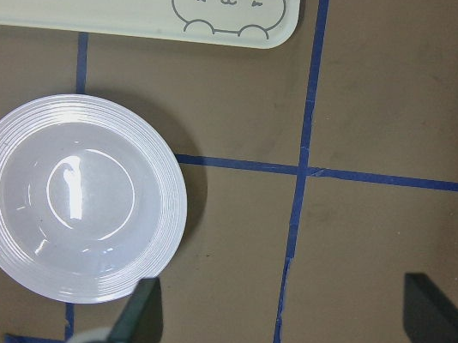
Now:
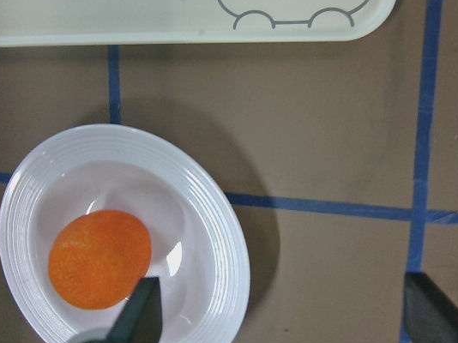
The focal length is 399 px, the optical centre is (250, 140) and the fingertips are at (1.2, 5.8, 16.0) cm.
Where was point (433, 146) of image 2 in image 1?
[314, 124]
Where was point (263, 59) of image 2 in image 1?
[204, 55]
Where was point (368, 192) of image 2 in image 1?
[270, 154]
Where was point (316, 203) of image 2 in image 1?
[234, 162]
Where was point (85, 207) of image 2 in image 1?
[53, 161]
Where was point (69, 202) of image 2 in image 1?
[40, 157]
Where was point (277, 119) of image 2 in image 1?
[211, 100]
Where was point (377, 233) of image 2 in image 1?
[275, 183]
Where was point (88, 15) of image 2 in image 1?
[65, 6]
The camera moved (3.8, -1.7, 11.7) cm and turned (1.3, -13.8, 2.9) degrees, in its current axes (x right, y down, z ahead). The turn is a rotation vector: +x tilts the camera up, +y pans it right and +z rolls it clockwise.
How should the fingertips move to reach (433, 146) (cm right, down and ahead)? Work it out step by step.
In image 1: (314, 124)
Lens distortion: small, but the shift is too small to rely on once the turn is undone
Estimated depth ≈ 28.1 cm
Right of the camera = (x - centre x) · depth / focal length = (433 - 250) · 28.1 / 399 = 12.9 cm
Down from the camera = (y - centre y) · depth / focal length = (146 - 140) · 28.1 / 399 = 0.4 cm
From the fingertips = (right, down, depth) - fingertips = (12.9, 0.4, 28.1) - (1.2, 5.8, 16.0) = (11.7, -5.4, 12.1) cm
Between the fingers? no
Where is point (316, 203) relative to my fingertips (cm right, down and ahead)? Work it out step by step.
In image 1: (234, 162)
Lens distortion: small
Corrected for the turn = (234, 162) rotated by (-1.3, 13.8, -2.9) degrees = (333, 170)
Disparity in y = 170 - 203 = -33 px
Pixels from centre = 170 - 140 = 30 px
Depth = (focal length · move down - pixels from centre · move ahead) / disparity = (399 · (-1.7) - 30 · 11.7) / (-33) = (-678.3 - 351) / (-33) = -1029.3 / (-33) = 31.2 cm
Right of the camera = (x - centre x) · depth / focal length = (316 - 250) · 31.2 / 399 = 5.2 cm
Down from the camera = (y - centre y) · depth / focal length = (203 - 140) · 31.2 / 399 = 4.9 cm
From the fingertips = (right, down, depth) - fingertips = (5.2, 4.9, 31.2) - (1.2, 5.8, 16.0) = (4.0, -0.9, 15.2) cm
Between the fingers? no
